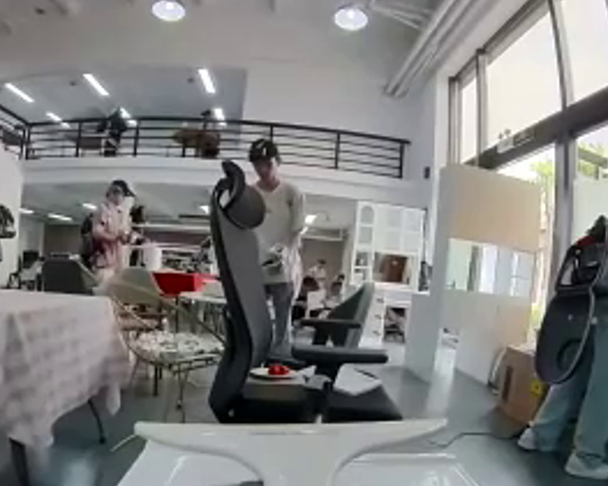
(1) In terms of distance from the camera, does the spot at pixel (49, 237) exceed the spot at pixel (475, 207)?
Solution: yes
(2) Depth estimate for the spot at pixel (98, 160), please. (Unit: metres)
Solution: ~5.95 metres
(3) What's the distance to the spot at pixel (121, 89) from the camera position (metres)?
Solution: ~6.48 metres
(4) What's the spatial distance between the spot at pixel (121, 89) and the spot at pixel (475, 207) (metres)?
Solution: ~6.79 metres
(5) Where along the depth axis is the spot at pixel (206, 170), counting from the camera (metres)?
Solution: ~6.25 metres
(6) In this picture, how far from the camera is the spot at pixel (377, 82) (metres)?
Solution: ~6.79 metres
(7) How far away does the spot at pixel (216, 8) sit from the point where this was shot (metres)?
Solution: ~6.20 metres
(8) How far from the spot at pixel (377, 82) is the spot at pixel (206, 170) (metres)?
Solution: ~3.71 metres
